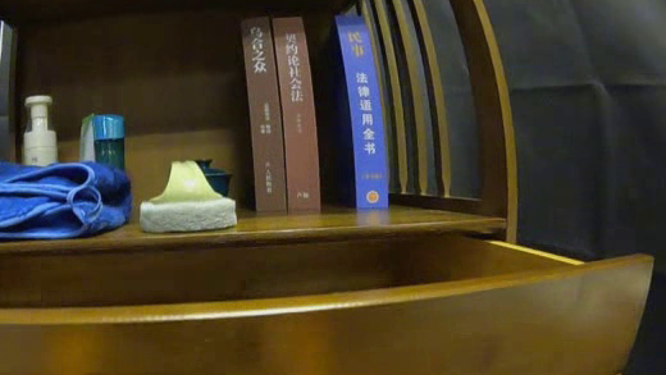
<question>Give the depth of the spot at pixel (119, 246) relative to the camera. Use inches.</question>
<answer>about 9.7 in</answer>
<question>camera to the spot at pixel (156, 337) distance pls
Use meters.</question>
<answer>about 0.122 m</answer>
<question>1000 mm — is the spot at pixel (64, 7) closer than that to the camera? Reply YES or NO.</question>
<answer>YES</answer>
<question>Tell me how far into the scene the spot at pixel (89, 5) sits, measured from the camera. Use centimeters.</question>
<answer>about 50.3 cm</answer>
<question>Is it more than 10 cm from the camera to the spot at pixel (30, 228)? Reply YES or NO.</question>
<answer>YES</answer>
